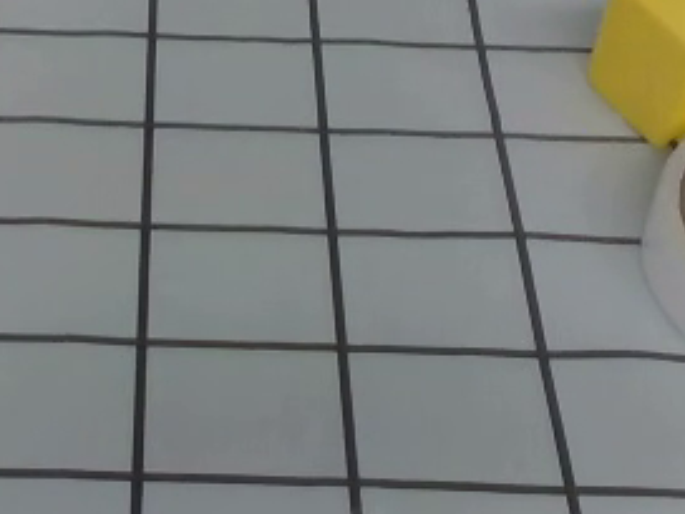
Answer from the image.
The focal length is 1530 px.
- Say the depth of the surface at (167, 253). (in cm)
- I'd estimate 40.7 cm.
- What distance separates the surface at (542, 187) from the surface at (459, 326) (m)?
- They're about 0.062 m apart.
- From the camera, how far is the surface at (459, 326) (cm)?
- Around 39.8 cm.
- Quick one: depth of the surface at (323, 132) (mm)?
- I'd say 450 mm.
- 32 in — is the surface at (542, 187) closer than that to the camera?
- Yep.
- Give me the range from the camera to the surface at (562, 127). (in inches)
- 18.2 in from the camera.
